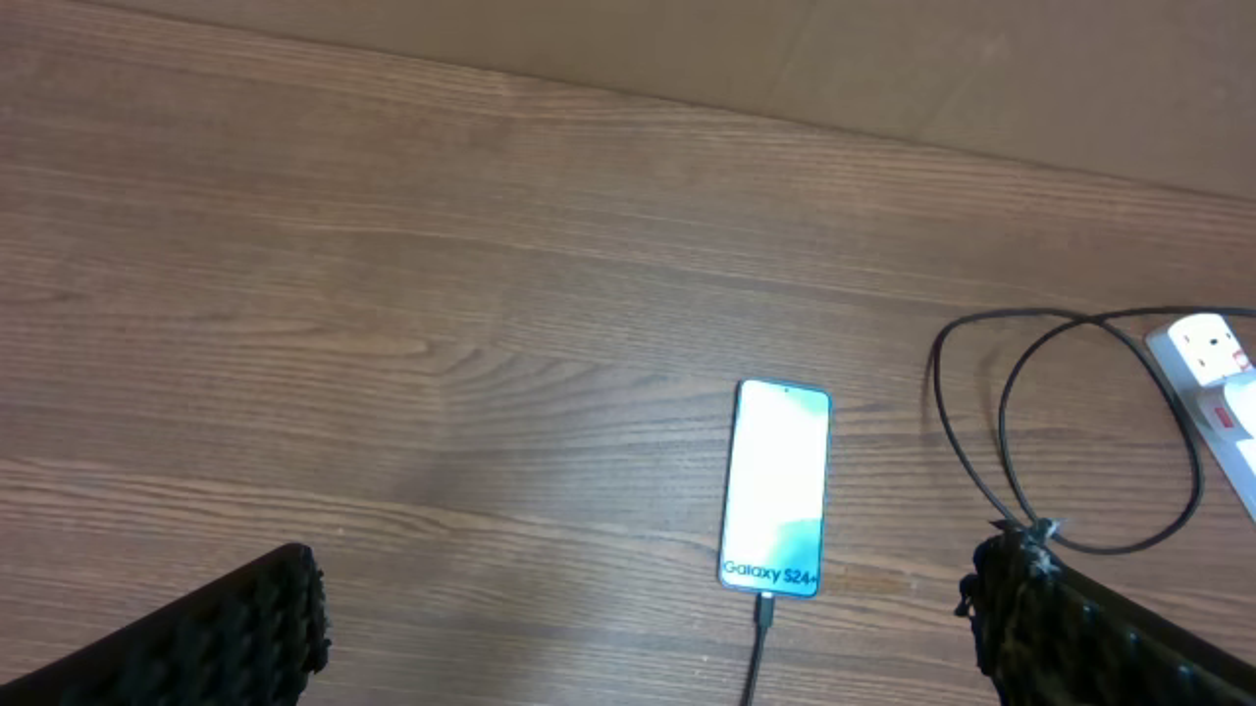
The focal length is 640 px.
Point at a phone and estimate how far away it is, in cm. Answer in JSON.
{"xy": [778, 457], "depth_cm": 49.1}
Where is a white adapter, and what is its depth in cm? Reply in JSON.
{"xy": [1198, 350], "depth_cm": 53.2}
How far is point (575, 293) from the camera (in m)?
0.52
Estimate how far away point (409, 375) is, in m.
0.48
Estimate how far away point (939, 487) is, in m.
0.51
